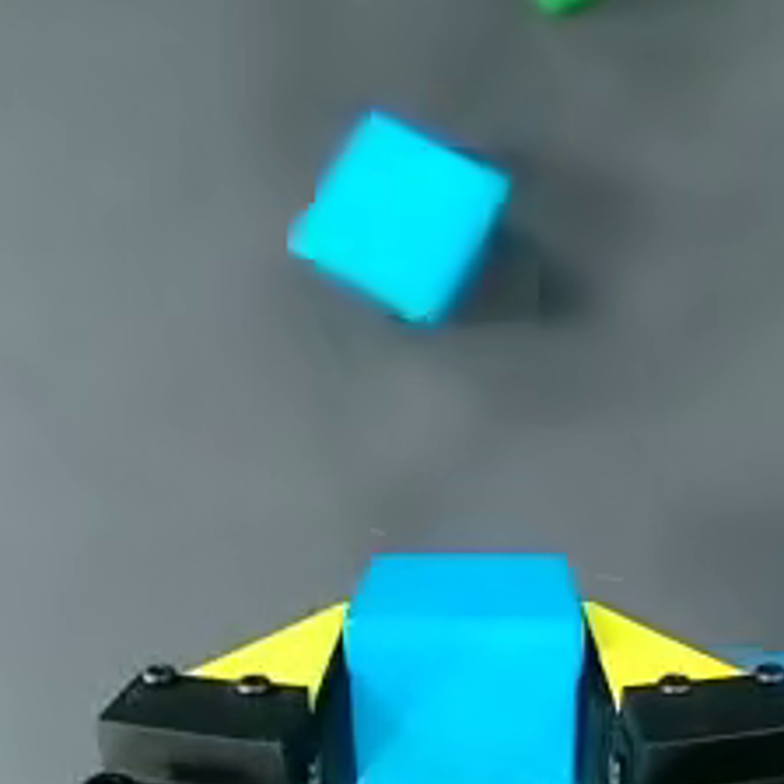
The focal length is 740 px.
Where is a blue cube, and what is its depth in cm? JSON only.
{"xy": [393, 229], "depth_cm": 13.5}
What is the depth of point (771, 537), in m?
0.163
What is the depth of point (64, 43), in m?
0.168
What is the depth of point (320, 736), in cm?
7.7
